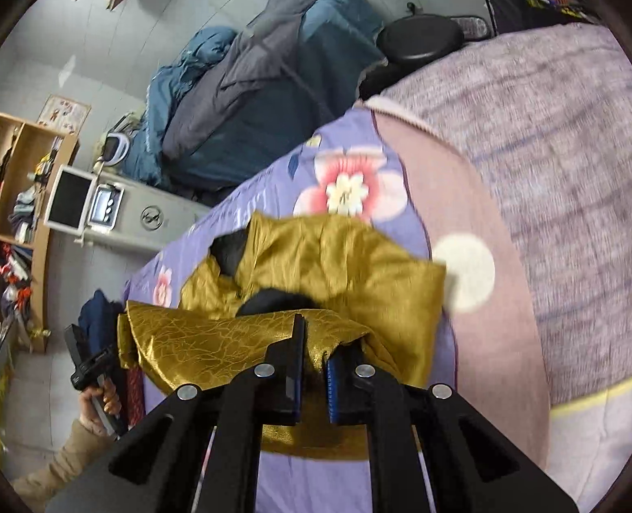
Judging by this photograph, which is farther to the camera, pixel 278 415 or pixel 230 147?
pixel 230 147

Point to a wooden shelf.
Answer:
(42, 270)

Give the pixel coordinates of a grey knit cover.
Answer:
(557, 135)

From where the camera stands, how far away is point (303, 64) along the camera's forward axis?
1.711 ft

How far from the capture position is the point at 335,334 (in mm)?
106

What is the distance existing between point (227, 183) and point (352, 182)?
1593 mm

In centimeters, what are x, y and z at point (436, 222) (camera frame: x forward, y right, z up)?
(22.9, 12.0, 3.4)

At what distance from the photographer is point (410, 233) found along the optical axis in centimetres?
24.6

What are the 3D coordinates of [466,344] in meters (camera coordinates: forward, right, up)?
(0.186, 0.136, -0.079)

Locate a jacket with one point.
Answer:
(215, 343)

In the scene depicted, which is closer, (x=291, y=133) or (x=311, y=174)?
(x=311, y=174)

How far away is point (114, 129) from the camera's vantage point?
1.563 metres

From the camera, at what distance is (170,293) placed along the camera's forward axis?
584mm

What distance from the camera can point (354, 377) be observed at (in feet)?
0.258

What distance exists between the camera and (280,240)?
0.300m

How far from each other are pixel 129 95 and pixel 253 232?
268.1 centimetres

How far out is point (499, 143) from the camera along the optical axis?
0.172 m

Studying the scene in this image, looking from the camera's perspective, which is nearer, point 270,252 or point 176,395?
point 176,395

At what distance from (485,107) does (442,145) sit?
70 millimetres

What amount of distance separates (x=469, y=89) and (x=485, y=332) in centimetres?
25.2
